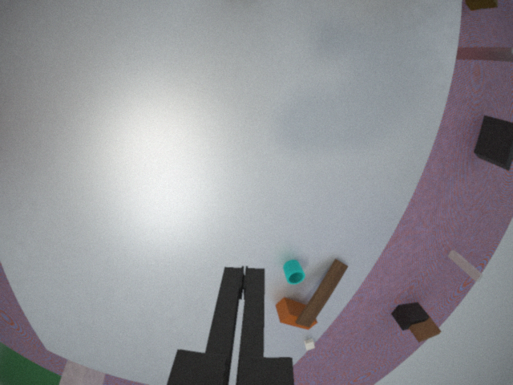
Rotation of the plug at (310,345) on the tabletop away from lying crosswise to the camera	75 deg
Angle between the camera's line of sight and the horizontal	66 deg
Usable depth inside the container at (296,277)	0.033 metres
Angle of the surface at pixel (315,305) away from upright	69 deg
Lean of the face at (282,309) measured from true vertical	0 deg
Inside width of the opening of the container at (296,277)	0.030 metres
